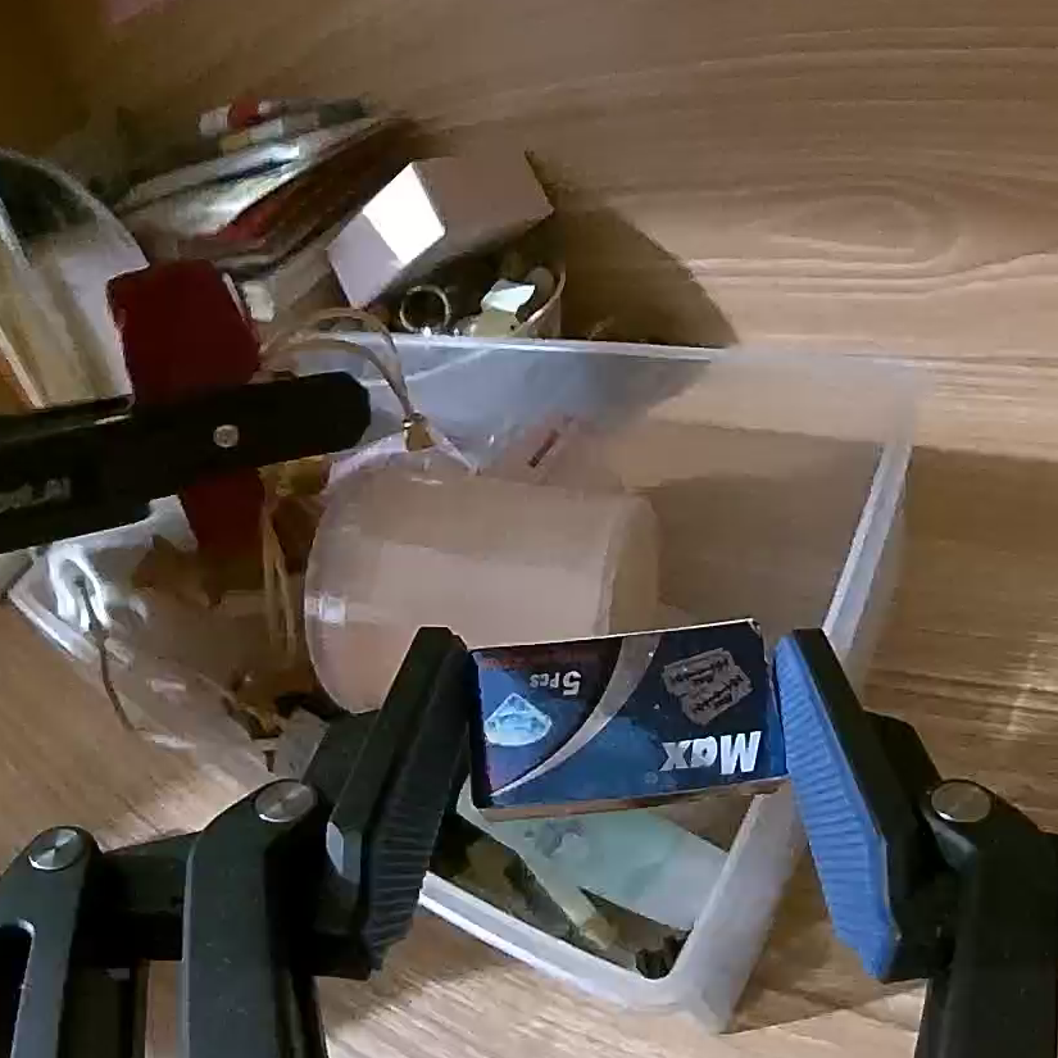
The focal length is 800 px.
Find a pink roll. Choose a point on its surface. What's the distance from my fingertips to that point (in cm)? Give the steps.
Where the fingertips would meet: at (623, 679), depth: about 12.9 cm
Pink roll: at (487, 580), depth: about 15.6 cm
Ahead = object depth - fingertip depth = 15.6 - 12.9 = 2.7 cm
Right of the fingertips: about -2.7 cm
Down from the fingertips: about -1.3 cm
Straight-line distance = sqrt(ahead^2 + right^2 + down^2) = sqrt(2.7^2 + (-2.7)^2 + (-1.3)^2) = 4.0 cm
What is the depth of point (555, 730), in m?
0.11
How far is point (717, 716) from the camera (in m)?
0.11
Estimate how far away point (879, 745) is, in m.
0.09
